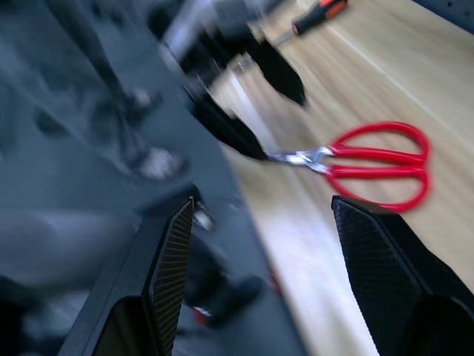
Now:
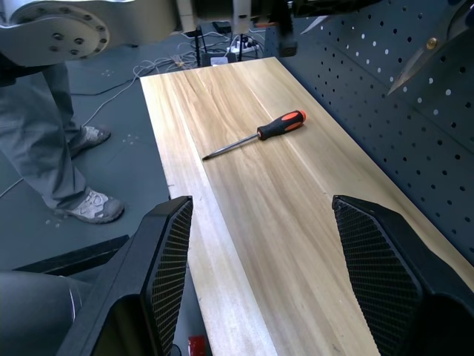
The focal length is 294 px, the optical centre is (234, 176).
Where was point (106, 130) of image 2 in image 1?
[153, 90]
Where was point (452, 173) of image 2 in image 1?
out of view
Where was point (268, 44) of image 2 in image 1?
out of view
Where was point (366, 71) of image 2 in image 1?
out of view
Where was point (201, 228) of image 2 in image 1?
hidden
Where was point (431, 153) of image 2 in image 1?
out of view
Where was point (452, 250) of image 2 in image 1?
out of view
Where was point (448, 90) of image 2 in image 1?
out of view
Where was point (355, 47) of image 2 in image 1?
out of view
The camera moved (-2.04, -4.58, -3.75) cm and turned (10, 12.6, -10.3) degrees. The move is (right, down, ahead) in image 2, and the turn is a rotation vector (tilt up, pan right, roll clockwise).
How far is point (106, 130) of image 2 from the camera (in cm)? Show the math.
Same point in image 1: (153, 90)
Lens distortion: small
Corrected for the turn = (153, 90) rotated by (-10, -12.6, 10.3) degrees = (96, 119)
Disparity in y = 119 - 130 = -11 px
Pixels from centre = 119 - 176 = -57 px
Depth = (focal length * move down - pixels from centre * move ahead) / disparity = (294 * (-4.58) - (-57) * (-3.75)) / (-11) = (-1346.52 - 213.75) / (-11) = -1560.27 / (-11) = 141.8 cm
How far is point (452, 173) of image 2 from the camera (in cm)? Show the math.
Same point in image 1: out of view, so can't triangulate
Depth ≈ 31.3 cm
